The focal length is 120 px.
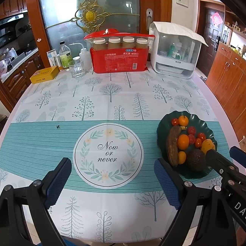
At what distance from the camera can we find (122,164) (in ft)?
0.988

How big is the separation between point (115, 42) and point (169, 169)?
21.24 inches

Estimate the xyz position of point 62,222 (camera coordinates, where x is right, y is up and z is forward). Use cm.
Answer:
(-14.9, -25.8, 18.6)

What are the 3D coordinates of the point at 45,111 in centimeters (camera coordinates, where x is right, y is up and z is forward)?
(-32.3, 5.1, 40.8)

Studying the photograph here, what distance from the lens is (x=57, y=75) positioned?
0.594 metres

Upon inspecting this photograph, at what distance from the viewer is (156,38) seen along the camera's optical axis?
44.1 centimetres

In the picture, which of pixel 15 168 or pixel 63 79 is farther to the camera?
pixel 63 79

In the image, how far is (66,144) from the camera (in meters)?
0.327

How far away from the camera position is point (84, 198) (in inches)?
9.38

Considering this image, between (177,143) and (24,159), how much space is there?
49.5cm

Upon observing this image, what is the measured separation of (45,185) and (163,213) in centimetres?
29.3

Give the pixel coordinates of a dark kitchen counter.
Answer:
[18,64]

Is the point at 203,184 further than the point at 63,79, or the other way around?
the point at 63,79

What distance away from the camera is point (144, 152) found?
1.063 feet

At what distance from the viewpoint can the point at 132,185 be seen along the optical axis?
26.6 cm

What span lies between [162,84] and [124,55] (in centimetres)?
23.2

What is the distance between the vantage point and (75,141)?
1.100ft

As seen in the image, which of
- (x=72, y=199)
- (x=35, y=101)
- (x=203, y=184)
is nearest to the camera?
(x=72, y=199)
